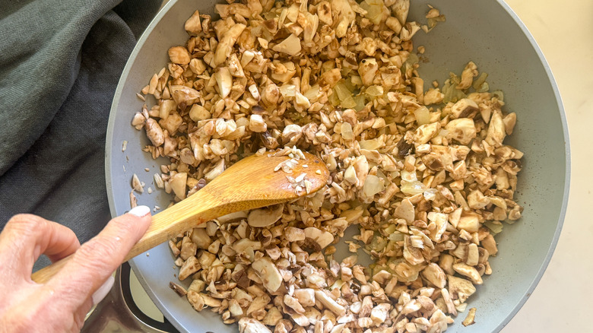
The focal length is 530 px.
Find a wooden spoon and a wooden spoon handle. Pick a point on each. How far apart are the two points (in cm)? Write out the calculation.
Wooden spoon: at (223, 200), depth ≈ 30.6 cm
Wooden spoon handle: at (156, 229), depth ≈ 28.0 cm
Offset in the image plane ≈ 3.4 cm
Depth offset = 30.6 − 28.0 = 2.6 cm
Distance = √(offset in the image plane² + depth offset²) = √(3.4² + 2.6²) = 4.3 cm
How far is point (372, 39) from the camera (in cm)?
35.8
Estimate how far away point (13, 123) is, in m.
0.313
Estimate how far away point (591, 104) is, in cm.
37.9
